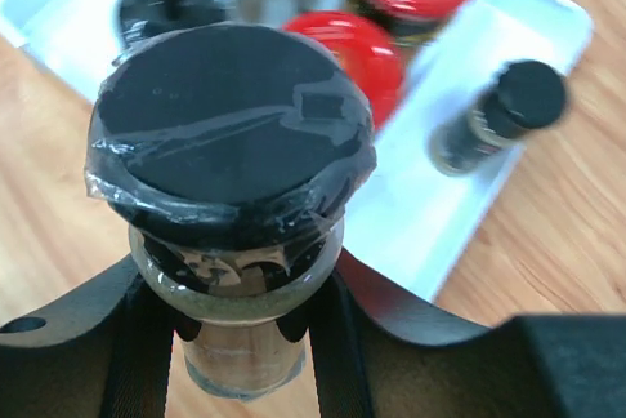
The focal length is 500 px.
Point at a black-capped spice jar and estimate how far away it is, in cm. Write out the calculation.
Pixel: (527, 99)
Edge pixels: (477, 97), (517, 141)
Apparent size = sqrt((517 - 477)^2 + (141 - 97)^2) = 59 px
True size: about 3.3 cm
Distance = focal length * true size / apparent size = 500 * 3.3 / 59 = 28.0 cm
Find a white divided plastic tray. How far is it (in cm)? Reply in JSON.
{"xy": [412, 217], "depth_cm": 35.0}
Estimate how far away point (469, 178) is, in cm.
35.8
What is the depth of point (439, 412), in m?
0.053
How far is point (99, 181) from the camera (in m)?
0.067
